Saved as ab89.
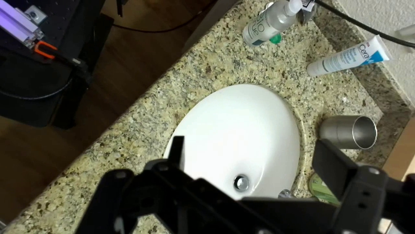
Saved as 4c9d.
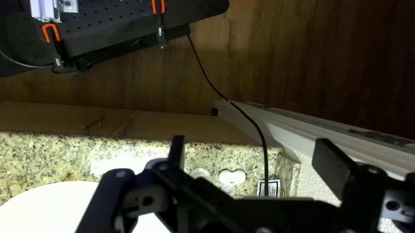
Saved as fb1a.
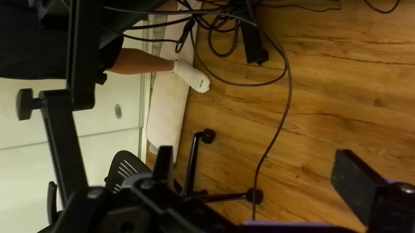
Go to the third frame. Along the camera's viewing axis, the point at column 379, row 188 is 12.3 centimeters out.
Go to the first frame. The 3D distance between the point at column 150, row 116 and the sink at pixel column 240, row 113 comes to 22.9 centimeters.
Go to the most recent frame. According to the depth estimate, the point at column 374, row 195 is 12.4 centimeters from the camera.
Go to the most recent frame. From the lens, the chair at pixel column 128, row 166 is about 117.2 centimeters away.
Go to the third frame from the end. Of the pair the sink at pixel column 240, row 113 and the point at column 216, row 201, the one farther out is the sink at pixel column 240, row 113.
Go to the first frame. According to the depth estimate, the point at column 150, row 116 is 49.3 centimeters from the camera.
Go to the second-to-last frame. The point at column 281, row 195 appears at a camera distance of 52.6 centimeters.
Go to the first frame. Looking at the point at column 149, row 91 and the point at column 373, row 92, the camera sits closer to the point at column 149, row 91.
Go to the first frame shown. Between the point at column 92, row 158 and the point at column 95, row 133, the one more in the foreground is the point at column 92, row 158.
